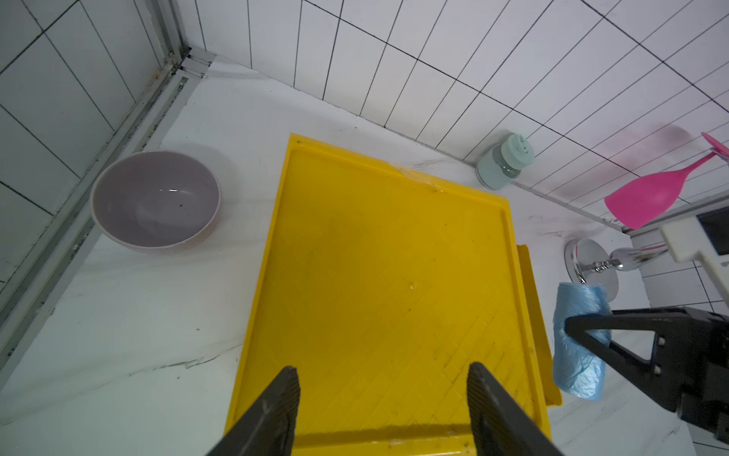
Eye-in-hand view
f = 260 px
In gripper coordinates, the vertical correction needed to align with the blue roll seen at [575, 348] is 116 mm down.
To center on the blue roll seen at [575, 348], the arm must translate right.
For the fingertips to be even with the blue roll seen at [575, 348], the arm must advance 106 mm.
